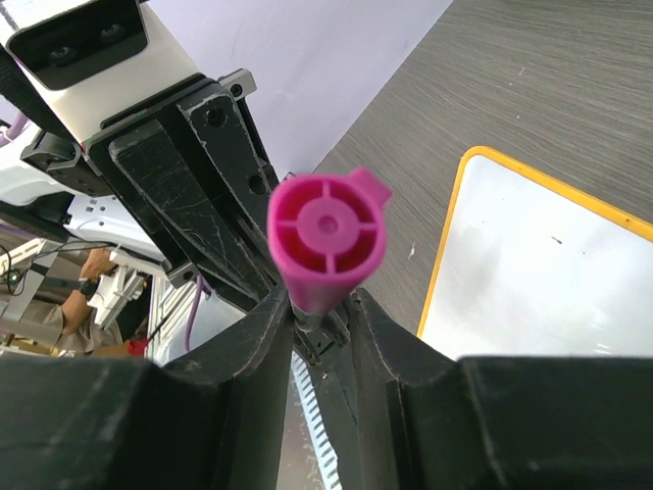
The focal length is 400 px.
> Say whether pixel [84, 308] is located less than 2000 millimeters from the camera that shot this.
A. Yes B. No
A
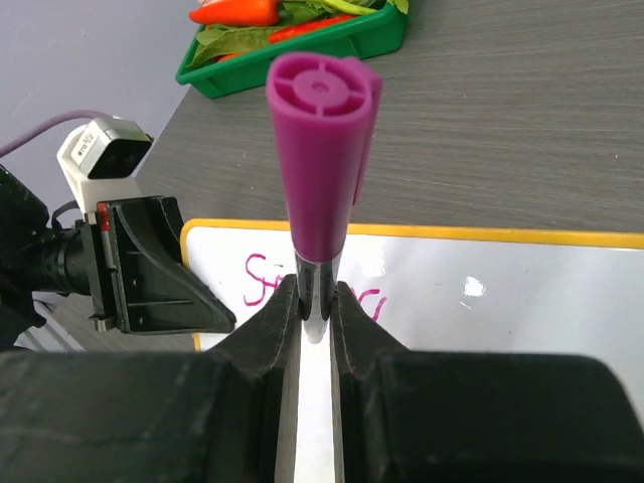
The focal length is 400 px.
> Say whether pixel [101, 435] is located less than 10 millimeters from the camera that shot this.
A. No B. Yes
A
